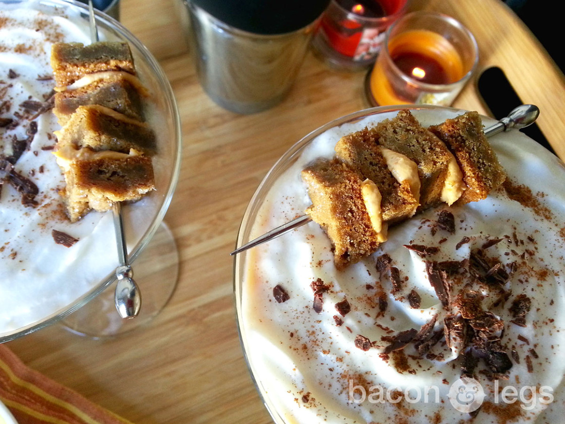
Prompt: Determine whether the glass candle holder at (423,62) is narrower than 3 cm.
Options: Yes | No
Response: No

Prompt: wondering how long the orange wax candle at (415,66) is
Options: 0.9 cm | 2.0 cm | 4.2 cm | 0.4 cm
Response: 4.2 cm

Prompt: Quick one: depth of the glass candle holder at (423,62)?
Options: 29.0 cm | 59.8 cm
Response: 29.0 cm

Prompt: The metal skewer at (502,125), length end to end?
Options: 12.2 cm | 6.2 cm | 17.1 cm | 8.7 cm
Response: 12.2 cm

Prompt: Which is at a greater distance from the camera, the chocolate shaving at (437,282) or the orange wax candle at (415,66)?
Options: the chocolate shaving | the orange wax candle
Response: the orange wax candle

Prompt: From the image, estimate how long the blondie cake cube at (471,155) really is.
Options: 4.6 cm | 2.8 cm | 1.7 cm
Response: 2.8 cm

